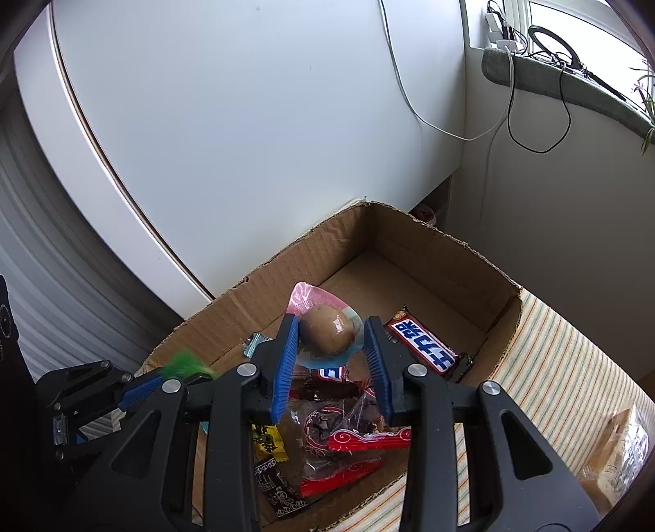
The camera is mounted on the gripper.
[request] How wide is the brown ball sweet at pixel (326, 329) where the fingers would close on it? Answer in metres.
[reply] Around 0.026 m, I'd say.
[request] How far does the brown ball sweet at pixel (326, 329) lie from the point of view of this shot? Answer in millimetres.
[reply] The brown ball sweet at pixel (326, 329) sits about 113 mm away.
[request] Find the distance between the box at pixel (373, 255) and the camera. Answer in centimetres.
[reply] I'd say 25.7 cm.
